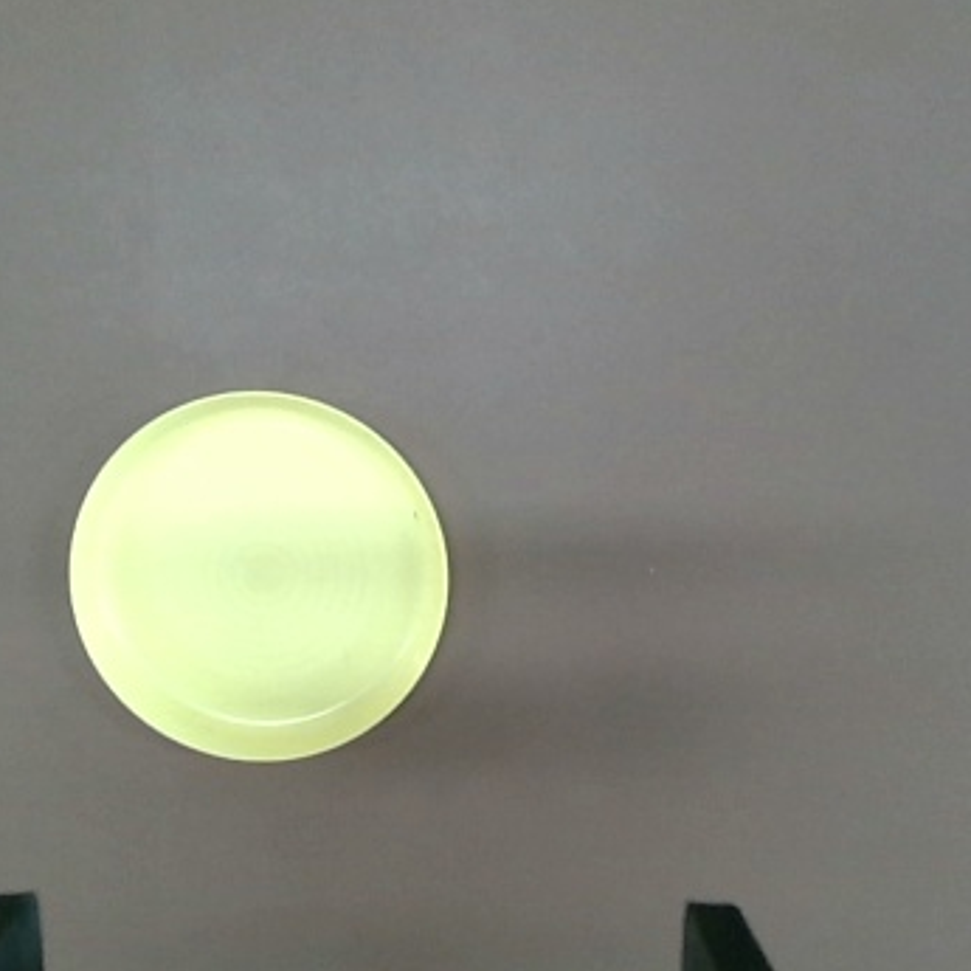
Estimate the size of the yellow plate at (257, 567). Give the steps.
Physical size: about 18.5 cm
Edge pixels: (71, 575), (446, 575)
Apparent size = 446 - 71 = 375 px
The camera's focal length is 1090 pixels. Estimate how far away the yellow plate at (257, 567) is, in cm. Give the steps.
Distance from the camera = focal length * physical size / apparent size = 1090 * 18.5 / 375 = 53.8 cm
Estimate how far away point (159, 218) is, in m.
0.524
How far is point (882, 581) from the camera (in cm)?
55.6
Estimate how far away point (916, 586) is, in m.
0.557
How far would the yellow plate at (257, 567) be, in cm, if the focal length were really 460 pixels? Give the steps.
Distance from the camera = focal length * physical size / apparent size = 460 * 18.5 / 375 = 22.7 cm
